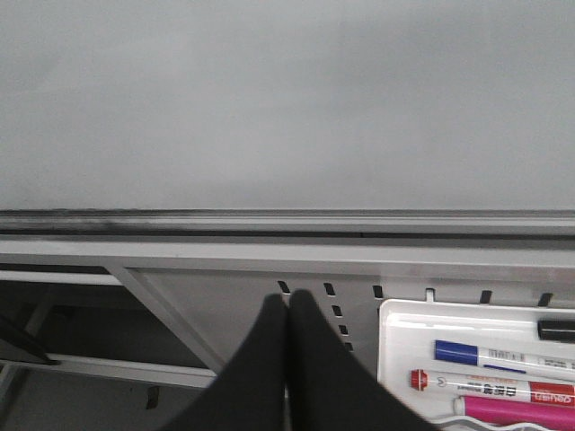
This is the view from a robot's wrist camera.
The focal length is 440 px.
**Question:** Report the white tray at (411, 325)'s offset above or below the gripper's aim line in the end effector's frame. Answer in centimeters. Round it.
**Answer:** 14 cm down

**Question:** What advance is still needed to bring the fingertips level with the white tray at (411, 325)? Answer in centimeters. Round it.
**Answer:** 20 cm

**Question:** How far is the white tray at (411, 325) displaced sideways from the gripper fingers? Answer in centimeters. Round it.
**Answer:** 10 cm right

